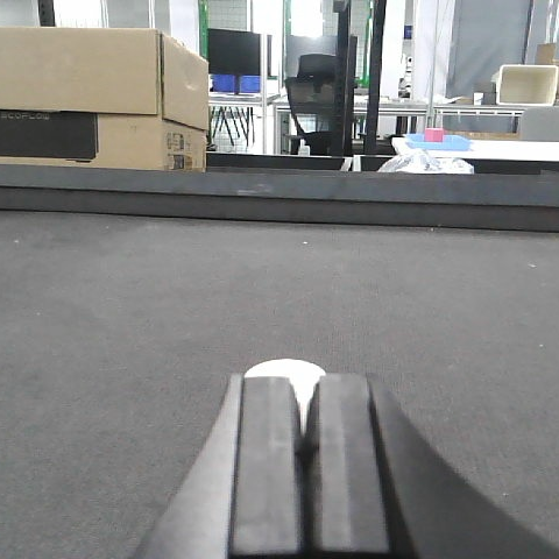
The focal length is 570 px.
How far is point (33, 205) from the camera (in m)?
0.957
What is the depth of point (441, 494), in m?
0.079
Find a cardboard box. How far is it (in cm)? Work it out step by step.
Location: (30, 96)
Edge pixels: (68, 165), (70, 29)
Span in the image = √((70 - 68)² + (165 - 29)²) = 136 px
Physical span ≈ 21.2 cm
Depth = focal length · physical span / span in the image = 570 · 21.2 / 136 = 88.9 cm
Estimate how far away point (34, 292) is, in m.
0.630
